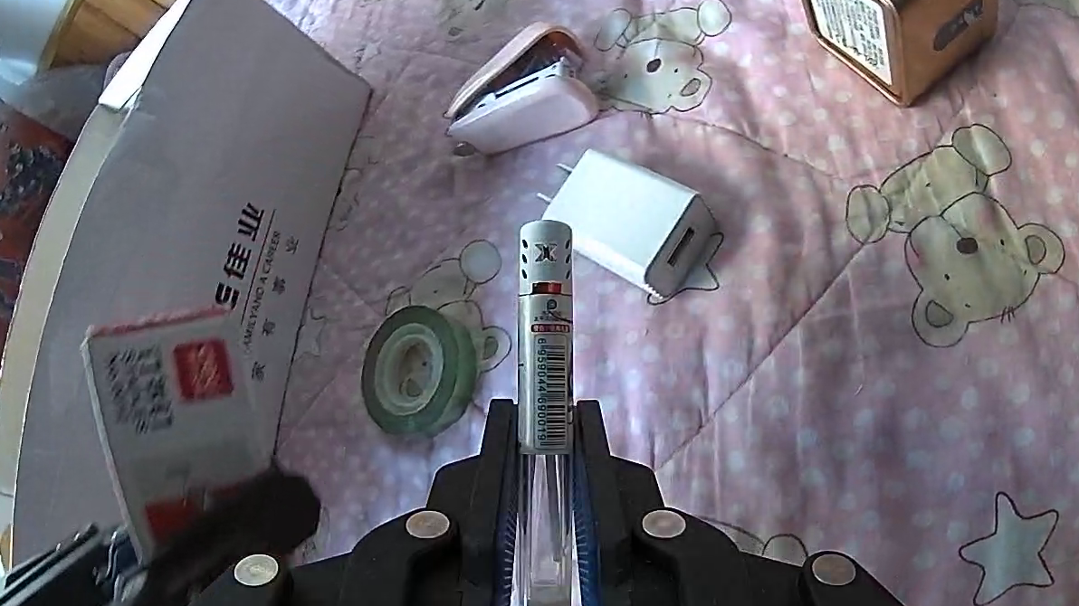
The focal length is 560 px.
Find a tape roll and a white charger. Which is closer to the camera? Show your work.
Tape roll: pixel (417, 379), depth ≈ 18.8 cm
White charger: pixel (634, 220), depth ≈ 15.3 cm
Depths: 15.3 < 18.8
Closer to the camera: white charger
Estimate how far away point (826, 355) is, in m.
0.129
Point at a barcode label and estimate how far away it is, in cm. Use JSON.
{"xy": [136, 371], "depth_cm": 9.4}
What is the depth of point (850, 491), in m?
0.113
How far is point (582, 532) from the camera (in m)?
0.084
